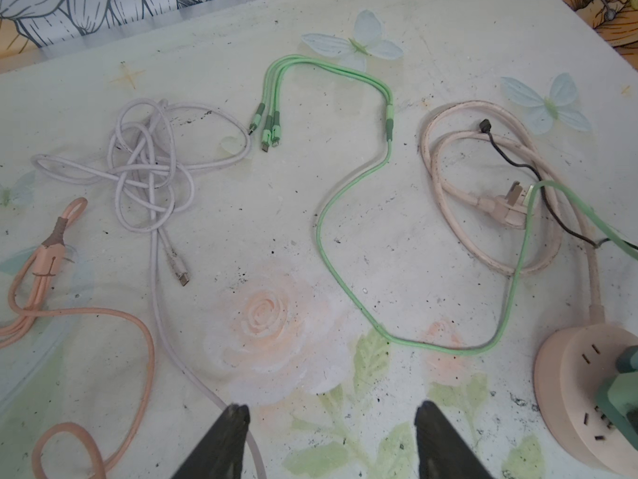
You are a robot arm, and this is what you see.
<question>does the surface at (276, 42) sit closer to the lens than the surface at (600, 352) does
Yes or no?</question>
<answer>no</answer>
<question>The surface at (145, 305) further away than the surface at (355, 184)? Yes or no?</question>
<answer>no</answer>
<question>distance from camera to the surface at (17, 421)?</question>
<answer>~22.2 centimetres</answer>
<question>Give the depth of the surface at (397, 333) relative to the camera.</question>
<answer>~26.1 centimetres</answer>
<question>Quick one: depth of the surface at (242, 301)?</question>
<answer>~26.1 centimetres</answer>
